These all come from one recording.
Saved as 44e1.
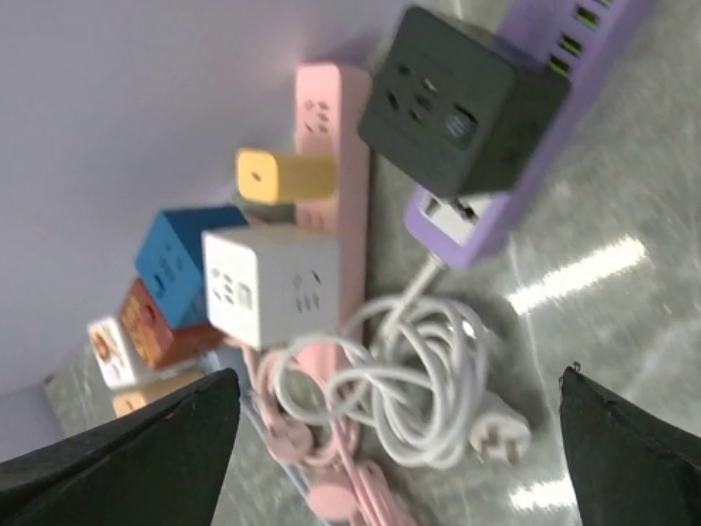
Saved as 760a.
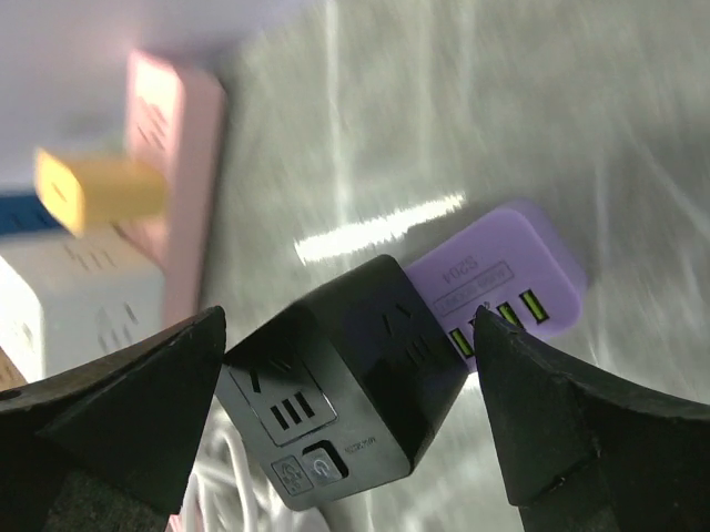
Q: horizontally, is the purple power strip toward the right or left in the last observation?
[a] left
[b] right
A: [b]
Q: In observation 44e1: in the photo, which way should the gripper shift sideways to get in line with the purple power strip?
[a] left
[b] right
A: [b]
